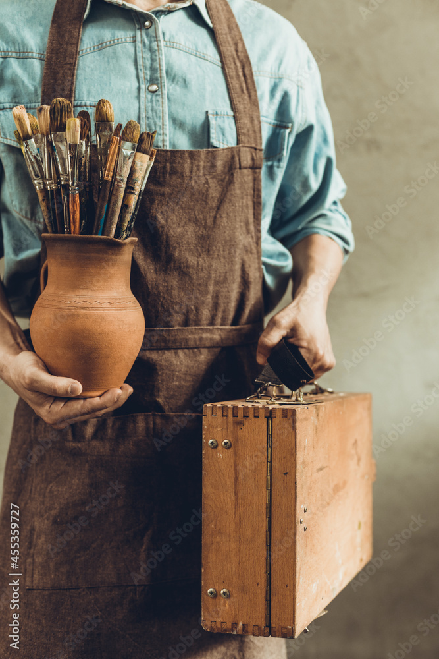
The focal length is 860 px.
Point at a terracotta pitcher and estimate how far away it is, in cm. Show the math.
Pixel: (88, 312)
Opposite edges: (84, 235), (92, 396)
Span in the image = √((92 - 84)² + (396 - 235)²) = 161 px
True span ≈ 19.7 cm
Depth = focal length × true span / span in the image = 860 × 19.7 / 161 = 105.2 cm
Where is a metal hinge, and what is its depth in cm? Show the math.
Pixel: (267, 531)
Opposite edges: (267, 626), (269, 416)
Span in the image = √((269 - 267)² + (626 - 416)²) = 210 px
True span ≈ 25.1 cm
Depth = focal length × true span / span in the image = 860 × 25.1 / 210 = 102.8 cm
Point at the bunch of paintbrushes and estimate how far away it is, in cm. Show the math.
Pixel: (73, 168)
Opposite edges: (23, 106), (133, 222)
Span in the image = √((133 - 23)² + (222 - 106)²) = 160 px
True span ≈ 19.8 cm
Depth = focal length × true span / span in the image = 860 × 19.8 / 160 = 106.4 cm
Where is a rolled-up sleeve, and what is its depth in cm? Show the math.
Pixel: (311, 175)
Opposite edges: (307, 49), (311, 232)
Span in the image = √((311 - 307)² + (232 - 49)²) = 183 px
True span ≈ 29.8 cm
Depth = focal length × true span / span in the image = 860 × 29.8 / 183 = 140.0 cm
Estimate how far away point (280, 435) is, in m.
1.026
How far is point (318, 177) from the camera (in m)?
1.389
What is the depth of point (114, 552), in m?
1.173
